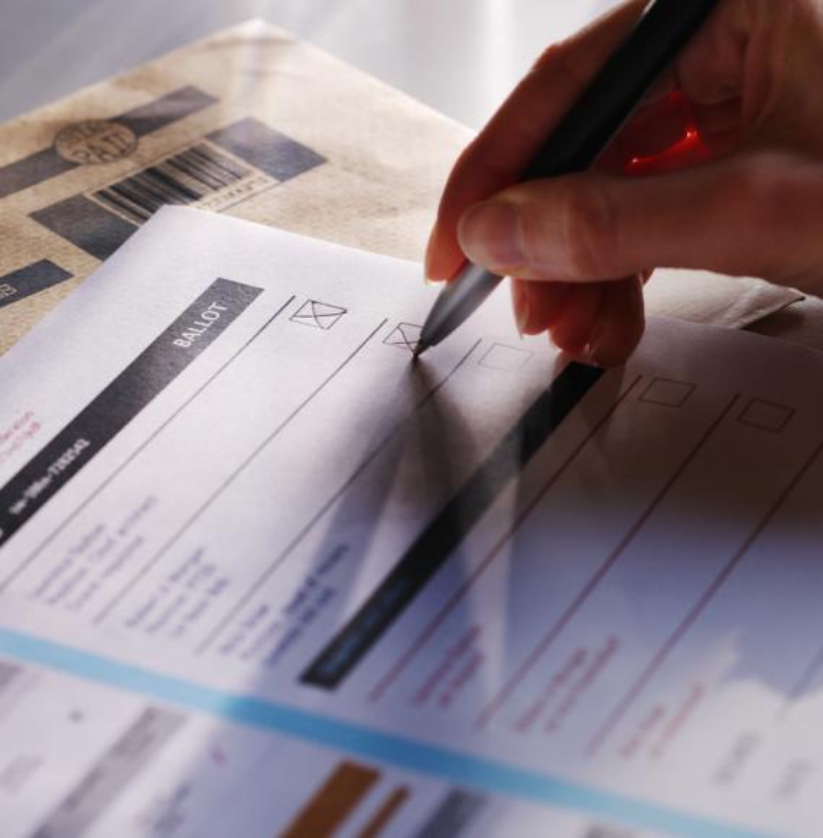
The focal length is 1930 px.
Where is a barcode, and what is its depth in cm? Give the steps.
Position in the image: (173, 182)
Opposite edges: (103, 204), (247, 166)
Size in pixels = sqrt((247 - 103)^2 + (204 - 166)^2) = 149 px
Real size ≈ 3.8 cm
Distance from the camera = focal length * real size / size in pixels = 1930 * 3.8 / 149 = 49.2 cm
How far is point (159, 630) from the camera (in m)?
0.371
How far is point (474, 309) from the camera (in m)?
0.428
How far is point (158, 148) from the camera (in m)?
0.506
